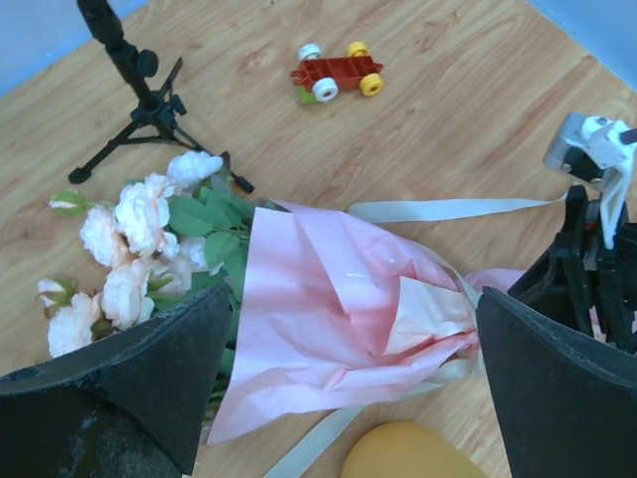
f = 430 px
<question>Is the small black tripod at (x=136, y=64) found to the left or right of the pale pink wrapping paper at (x=359, y=313) in this wrist-cam image?
(1) left (2) right</question>
<answer>1</answer>
<question>To get to the pale pink wrapping paper at (x=359, y=313), what vertical direction in the photo does the small black tripod at (x=136, y=64) need to move in?
(1) up (2) down</question>
<answer>2</answer>
